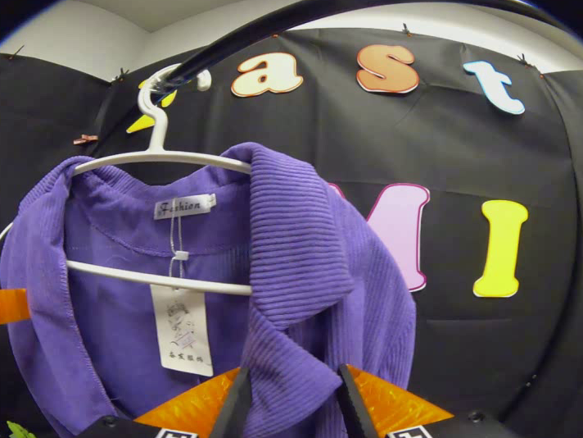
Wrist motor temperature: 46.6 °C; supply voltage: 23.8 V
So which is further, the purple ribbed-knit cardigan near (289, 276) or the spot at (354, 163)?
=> The spot at (354, 163).
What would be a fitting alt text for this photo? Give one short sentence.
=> A purple corduroy-like garment hangs on a white hanger in front of a black backdrop with colourful letters.
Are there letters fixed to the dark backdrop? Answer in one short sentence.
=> Yes, there are colourful letters on the dark backdrop.
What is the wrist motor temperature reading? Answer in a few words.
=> 46.6 °C
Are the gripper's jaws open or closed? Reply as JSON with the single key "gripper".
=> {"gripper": "open"}
